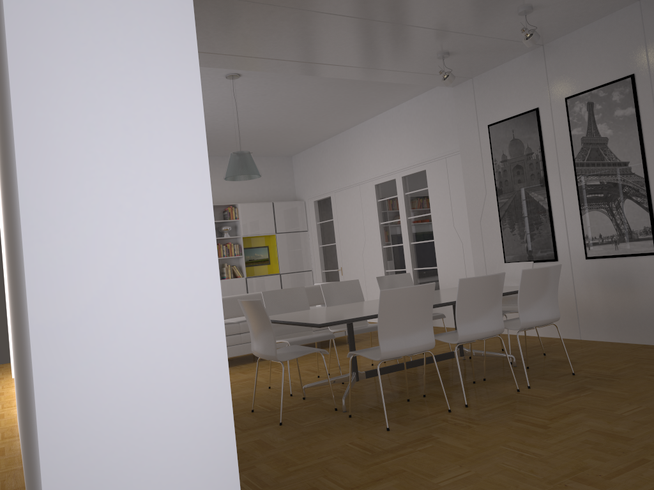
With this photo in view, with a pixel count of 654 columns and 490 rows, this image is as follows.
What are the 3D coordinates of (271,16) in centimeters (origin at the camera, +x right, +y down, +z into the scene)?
(-48, -189, 492)

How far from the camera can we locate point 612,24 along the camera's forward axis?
18.7 feet

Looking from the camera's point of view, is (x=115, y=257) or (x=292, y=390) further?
(x=292, y=390)

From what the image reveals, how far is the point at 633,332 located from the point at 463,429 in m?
3.08

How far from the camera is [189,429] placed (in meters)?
1.26

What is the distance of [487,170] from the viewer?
725cm

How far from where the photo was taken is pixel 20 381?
249 cm

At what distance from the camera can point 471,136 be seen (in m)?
7.46

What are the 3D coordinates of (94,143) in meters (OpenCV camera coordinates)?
(-0.50, -0.19, 1.22)

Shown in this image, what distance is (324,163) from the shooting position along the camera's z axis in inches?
438

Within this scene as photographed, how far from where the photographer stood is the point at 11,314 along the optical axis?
379 cm

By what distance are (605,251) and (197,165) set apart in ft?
18.3

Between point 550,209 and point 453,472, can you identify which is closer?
point 453,472

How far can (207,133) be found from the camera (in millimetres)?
9499

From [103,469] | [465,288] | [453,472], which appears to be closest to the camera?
[103,469]

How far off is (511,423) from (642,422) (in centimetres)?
75

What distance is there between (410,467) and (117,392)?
2259mm

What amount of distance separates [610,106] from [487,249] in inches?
91.8

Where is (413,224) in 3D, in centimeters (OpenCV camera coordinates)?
(137, -14, 894)

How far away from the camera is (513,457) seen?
3045 millimetres

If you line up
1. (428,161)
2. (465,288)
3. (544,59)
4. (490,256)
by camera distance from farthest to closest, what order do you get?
(428,161), (490,256), (544,59), (465,288)

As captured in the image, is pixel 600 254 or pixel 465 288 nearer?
pixel 465 288

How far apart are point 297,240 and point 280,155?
1868 millimetres
